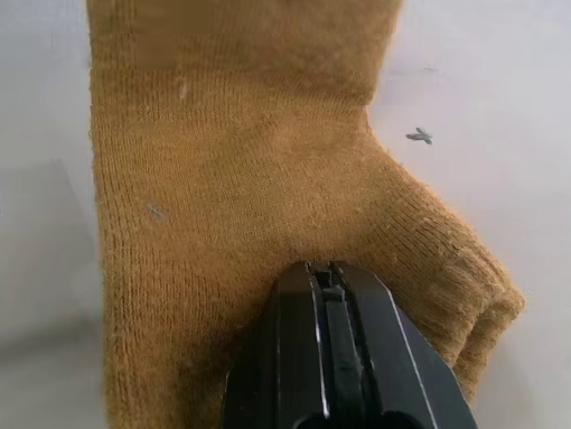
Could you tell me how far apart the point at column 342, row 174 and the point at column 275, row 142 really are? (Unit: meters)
0.018 m
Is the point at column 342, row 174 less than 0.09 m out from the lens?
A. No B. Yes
A
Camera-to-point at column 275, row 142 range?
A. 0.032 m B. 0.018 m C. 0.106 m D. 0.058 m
C
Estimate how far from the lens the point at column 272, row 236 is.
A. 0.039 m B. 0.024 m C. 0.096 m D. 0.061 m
C
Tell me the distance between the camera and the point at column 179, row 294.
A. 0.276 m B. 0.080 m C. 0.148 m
B
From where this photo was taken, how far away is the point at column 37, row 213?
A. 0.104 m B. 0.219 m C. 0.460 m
A
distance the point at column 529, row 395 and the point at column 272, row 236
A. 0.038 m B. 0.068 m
B
